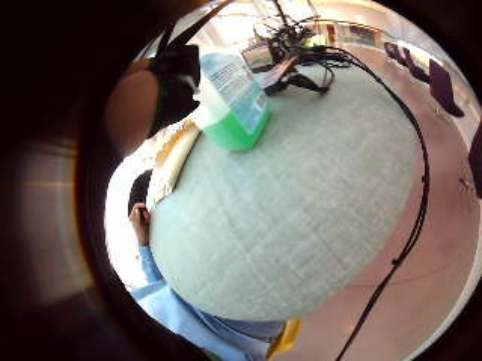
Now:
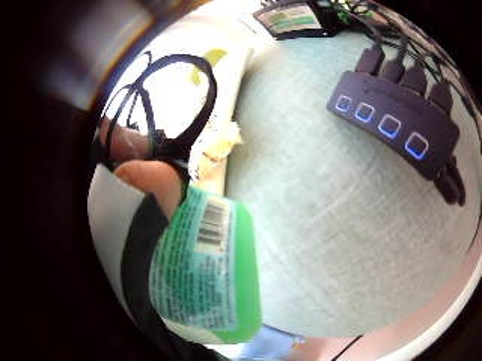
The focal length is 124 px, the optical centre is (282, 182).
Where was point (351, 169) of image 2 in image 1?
[273, 102]
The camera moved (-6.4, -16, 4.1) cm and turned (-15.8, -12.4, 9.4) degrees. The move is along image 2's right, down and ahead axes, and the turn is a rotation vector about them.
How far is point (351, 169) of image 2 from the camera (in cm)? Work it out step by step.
In image 1: (273, 102)
Lens distortion: too large to triangulate
Depth ≈ 9.4 cm
